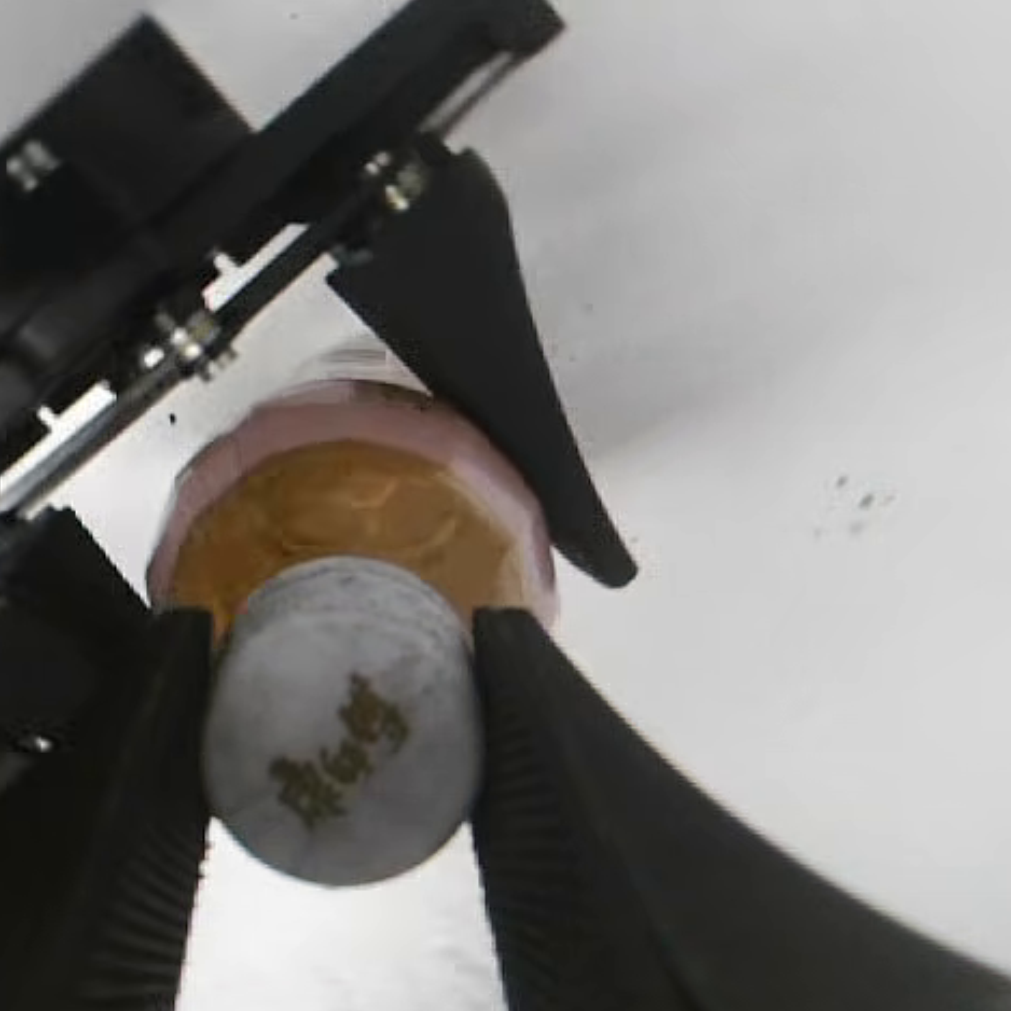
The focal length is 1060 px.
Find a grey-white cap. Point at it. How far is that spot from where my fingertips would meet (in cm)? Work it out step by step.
Where the fingertips would meet: pixel (346, 693), depth ≈ 12.1 cm
Grey-white cap: pixel (343, 749), depth ≈ 10.2 cm
Forward = object depth − fingertip depth = 10.2 − 12.1 = -1.9 cm
Right of the fingertips ≈ 0.0 cm
Down from the fingertips ≈ 0.1 cm
Distance = √(forward² + right² + down²) = √((-1.9)² + 0.0² + 0.1²) = 1.9 cm
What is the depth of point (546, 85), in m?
0.297
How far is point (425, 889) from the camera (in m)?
0.334
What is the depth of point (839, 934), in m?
0.063
